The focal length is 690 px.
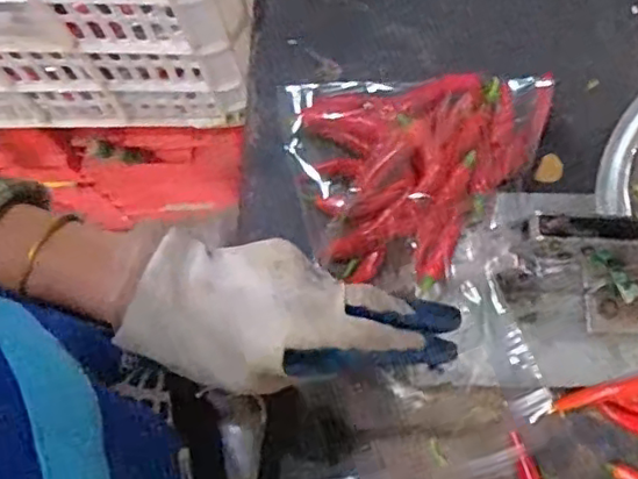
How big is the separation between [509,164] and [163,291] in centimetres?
27.4

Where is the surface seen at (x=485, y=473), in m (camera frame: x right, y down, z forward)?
(0.123, 0.169, 0.509)

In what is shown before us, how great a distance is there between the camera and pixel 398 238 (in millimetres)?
520

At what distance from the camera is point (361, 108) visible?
54.5 centimetres

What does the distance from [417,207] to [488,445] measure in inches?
7.17

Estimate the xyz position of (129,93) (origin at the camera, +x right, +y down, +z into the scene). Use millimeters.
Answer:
(-194, -154, 735)

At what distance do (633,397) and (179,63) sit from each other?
1.592 ft

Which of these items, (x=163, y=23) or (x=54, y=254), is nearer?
(x=54, y=254)

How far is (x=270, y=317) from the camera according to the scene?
35.0cm

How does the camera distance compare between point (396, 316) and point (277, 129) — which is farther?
point (277, 129)

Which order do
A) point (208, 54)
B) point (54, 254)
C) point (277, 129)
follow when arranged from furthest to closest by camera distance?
1. point (208, 54)
2. point (277, 129)
3. point (54, 254)

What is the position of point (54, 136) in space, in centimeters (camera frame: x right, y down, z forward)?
(-35.6, -14.5, 98.5)

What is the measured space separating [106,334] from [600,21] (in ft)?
1.606

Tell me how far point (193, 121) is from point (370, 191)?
335 millimetres

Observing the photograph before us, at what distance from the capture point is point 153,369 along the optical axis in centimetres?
38.8

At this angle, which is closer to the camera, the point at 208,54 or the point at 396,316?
the point at 396,316

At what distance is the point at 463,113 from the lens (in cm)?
50.4

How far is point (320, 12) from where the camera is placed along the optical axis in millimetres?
597

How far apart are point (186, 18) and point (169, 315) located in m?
0.324

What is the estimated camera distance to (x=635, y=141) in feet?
1.353

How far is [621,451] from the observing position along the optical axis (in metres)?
0.509

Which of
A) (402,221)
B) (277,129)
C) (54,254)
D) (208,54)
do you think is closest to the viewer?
(54,254)

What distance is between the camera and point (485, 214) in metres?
0.488
